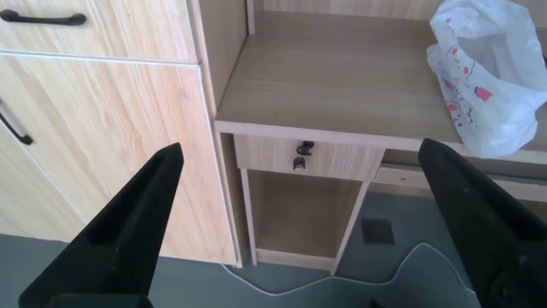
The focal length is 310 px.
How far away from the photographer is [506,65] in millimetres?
536

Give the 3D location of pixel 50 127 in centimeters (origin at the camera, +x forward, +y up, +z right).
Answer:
(56.7, 4.9, -41.1)

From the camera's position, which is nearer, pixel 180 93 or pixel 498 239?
pixel 498 239

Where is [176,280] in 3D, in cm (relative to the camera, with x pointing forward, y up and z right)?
(93.9, -39.0, -29.9)

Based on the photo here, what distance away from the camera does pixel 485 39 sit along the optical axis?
1.905ft

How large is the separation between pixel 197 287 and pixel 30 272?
0.528m

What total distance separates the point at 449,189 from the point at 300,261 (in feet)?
2.892

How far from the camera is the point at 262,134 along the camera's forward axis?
0.538 meters

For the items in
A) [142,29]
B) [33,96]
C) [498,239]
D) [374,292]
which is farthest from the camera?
[374,292]

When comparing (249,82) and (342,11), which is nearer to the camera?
(249,82)

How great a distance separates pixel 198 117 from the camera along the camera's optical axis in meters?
0.529

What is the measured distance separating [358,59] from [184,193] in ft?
1.551

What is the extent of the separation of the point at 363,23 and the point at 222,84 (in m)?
0.415

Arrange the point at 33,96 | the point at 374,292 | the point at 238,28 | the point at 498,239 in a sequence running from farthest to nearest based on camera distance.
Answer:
the point at 374,292 > the point at 238,28 > the point at 33,96 > the point at 498,239

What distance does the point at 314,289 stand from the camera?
93.3 cm

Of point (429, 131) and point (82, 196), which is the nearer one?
point (429, 131)

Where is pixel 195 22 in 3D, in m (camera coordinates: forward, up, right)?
(0.430, 0.180, -0.108)

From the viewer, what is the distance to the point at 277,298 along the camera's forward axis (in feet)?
2.993

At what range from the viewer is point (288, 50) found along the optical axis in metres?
0.683

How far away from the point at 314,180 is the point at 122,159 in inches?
25.47

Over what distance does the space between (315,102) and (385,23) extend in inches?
14.07

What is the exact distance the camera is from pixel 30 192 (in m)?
0.730

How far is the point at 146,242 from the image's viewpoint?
9.8 centimetres
